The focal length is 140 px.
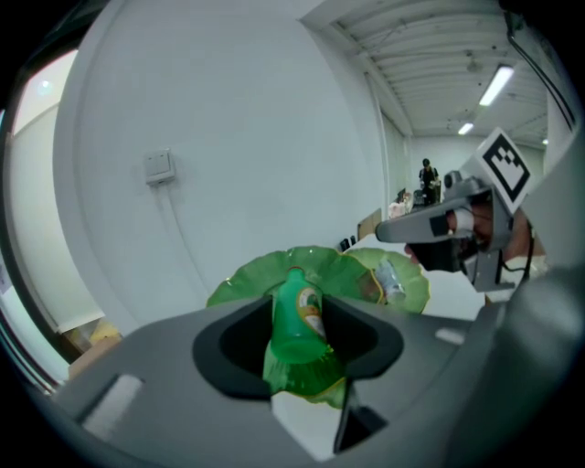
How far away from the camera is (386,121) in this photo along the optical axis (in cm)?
213.3

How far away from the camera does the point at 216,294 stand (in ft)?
0.46

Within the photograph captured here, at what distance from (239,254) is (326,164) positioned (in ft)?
2.12

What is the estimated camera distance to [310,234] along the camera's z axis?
0.71 meters

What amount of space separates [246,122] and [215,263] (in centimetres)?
51.7

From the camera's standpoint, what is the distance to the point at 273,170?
0.52 metres

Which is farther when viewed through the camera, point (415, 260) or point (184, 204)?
point (184, 204)

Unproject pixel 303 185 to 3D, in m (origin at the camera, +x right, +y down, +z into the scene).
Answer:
(0.049, -0.207, 0.631)

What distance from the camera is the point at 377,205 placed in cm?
135.1

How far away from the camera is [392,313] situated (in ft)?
0.19

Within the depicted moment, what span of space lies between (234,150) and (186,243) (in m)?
0.35

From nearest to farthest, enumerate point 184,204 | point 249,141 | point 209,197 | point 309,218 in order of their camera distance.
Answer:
point 184,204 < point 209,197 < point 249,141 < point 309,218

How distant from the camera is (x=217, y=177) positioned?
398 mm

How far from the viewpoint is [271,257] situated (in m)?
0.20

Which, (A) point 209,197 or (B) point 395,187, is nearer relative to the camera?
(A) point 209,197

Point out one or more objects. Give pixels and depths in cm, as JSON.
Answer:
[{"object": "small green bottle", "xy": [297, 321], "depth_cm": 7.8}, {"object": "small silvery packet", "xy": [387, 279], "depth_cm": 19.2}]

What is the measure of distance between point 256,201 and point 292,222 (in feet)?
0.64

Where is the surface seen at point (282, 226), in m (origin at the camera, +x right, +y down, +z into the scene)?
(-0.042, -0.012, 0.592)
